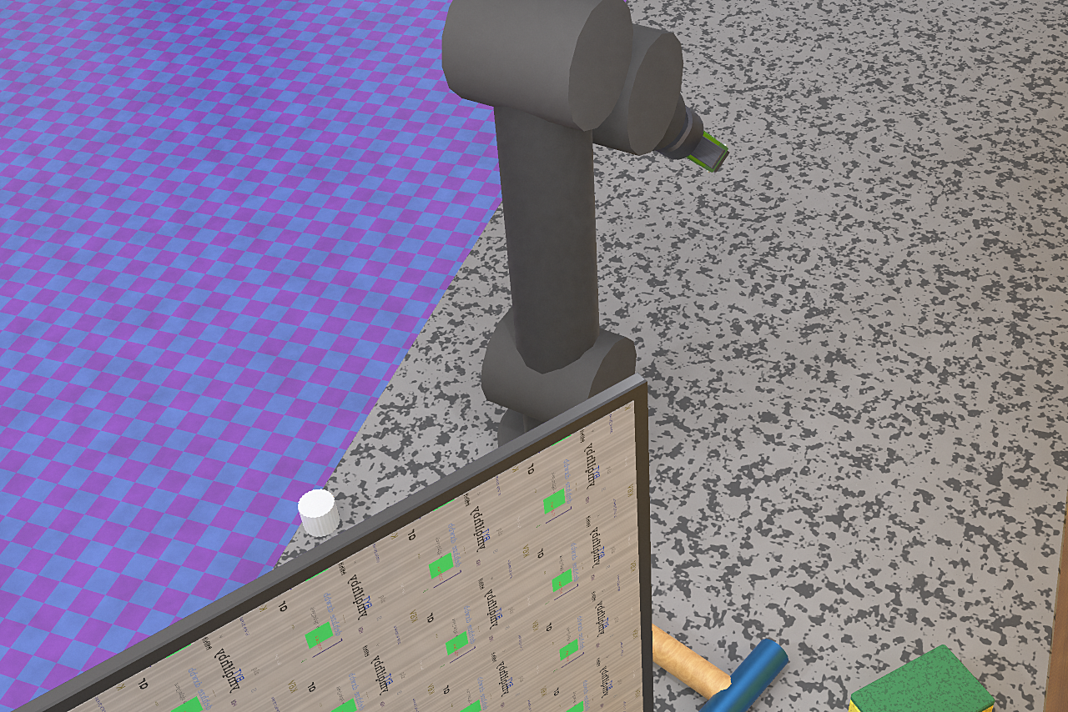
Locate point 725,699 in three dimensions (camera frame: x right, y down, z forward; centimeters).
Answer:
(14.8, 26.5, 100.0)

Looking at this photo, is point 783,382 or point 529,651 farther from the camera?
point 783,382

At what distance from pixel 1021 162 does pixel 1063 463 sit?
46.4 cm

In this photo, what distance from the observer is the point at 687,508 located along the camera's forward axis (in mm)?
1171

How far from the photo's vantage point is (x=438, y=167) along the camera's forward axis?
2742 mm

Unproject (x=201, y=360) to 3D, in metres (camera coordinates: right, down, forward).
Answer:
(-0.606, 0.008, 2.362)

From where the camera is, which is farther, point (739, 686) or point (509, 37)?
point (739, 686)

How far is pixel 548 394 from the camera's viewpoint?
1107 mm

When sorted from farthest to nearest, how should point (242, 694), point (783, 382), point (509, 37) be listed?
point (783, 382)
point (509, 37)
point (242, 694)

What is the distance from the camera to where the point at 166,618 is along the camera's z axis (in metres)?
1.954

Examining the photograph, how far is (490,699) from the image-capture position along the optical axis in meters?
0.727

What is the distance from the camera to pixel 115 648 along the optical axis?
1.922 meters

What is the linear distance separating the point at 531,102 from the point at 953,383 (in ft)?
1.887

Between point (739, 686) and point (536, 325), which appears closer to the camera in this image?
point (739, 686)

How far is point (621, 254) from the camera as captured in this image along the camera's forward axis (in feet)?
4.709

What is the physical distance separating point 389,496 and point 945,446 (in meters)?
0.519

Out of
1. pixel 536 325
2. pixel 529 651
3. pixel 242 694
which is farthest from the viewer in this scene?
pixel 536 325

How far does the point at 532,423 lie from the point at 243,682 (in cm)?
59.2

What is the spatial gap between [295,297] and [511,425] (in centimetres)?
134.2

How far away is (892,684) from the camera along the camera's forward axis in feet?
3.245

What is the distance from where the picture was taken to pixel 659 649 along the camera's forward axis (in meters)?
1.040

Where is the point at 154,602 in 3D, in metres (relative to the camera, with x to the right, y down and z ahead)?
(-0.578, 0.376, 1.977)

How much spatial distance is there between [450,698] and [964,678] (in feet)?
1.555
